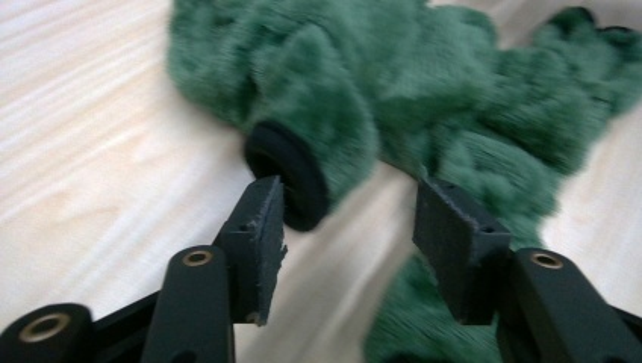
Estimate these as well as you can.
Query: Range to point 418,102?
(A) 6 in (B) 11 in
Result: (A) 6 in
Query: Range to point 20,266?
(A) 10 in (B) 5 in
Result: (B) 5 in
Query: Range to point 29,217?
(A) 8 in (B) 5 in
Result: (B) 5 in
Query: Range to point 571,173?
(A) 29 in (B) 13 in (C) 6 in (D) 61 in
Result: (C) 6 in
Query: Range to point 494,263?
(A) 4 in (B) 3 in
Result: (B) 3 in
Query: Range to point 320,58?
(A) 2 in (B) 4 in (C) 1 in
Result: (B) 4 in
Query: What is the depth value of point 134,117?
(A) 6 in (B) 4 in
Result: (A) 6 in
